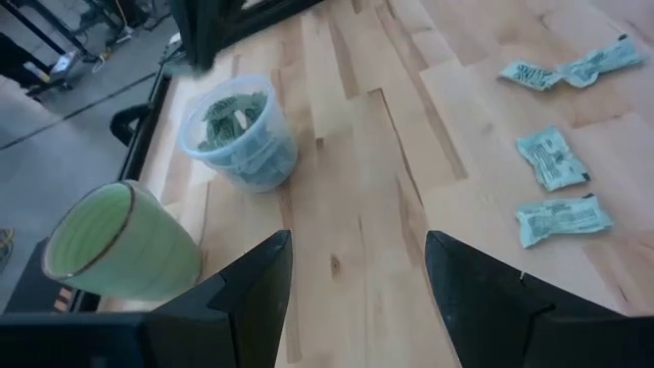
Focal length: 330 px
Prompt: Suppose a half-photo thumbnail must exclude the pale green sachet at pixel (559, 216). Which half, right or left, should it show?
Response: left

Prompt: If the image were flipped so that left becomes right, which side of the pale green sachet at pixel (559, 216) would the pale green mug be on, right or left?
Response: right

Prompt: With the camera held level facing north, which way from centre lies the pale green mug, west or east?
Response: west

